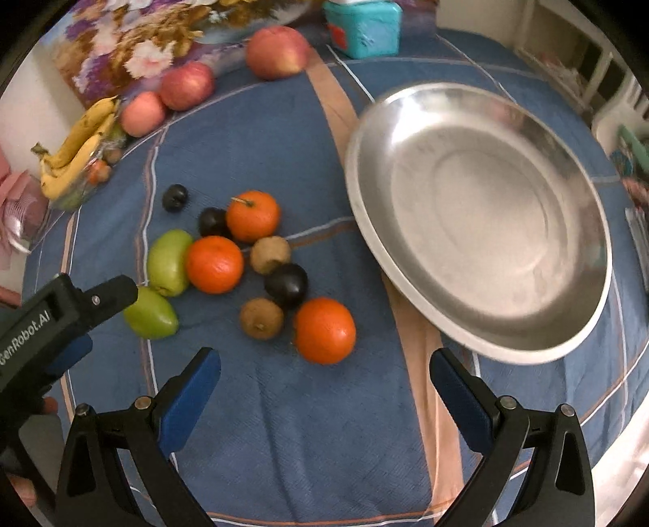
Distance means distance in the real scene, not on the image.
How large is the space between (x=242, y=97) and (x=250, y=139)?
0.087m

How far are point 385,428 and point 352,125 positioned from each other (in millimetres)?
218

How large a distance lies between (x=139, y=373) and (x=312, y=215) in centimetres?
19.2

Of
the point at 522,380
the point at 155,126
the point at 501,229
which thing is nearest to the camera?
the point at 522,380

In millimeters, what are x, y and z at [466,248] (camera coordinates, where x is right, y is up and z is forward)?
(95, 20, 145)

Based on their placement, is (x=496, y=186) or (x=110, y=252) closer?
(x=496, y=186)

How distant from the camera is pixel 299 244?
0.161m

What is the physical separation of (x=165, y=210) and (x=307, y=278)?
0.157m

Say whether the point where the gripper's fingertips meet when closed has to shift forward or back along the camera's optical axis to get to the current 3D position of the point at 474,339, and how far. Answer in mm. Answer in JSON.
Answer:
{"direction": "back", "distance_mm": 27}

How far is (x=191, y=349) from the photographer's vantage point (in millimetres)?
155

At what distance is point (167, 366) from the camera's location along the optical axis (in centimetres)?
15.5

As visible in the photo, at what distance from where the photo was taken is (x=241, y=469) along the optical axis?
0.419ft

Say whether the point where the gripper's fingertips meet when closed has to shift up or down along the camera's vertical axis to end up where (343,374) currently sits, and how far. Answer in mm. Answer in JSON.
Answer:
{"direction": "down", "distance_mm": 19}

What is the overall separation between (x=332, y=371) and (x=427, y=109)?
0.694ft

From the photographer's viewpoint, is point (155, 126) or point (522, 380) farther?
point (155, 126)

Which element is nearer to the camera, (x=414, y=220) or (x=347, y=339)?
(x=347, y=339)

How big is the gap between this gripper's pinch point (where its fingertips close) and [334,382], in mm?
26

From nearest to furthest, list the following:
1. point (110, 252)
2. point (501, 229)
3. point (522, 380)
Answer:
point (522, 380), point (501, 229), point (110, 252)

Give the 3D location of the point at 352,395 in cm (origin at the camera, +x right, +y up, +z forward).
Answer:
(1.7, -6.8, 13.3)

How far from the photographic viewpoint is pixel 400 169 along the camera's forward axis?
0.532 ft

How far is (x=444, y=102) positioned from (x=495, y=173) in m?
0.075

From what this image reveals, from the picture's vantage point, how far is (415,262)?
14.4 cm

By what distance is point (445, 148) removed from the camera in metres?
0.165

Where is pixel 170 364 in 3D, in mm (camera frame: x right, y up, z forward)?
(-115, -65, 154)

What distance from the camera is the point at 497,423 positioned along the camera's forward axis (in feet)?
0.175

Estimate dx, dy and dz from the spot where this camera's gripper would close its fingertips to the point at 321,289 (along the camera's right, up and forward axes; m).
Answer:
(-0.002, 0.030, 0.022)

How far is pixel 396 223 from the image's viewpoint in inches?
5.95
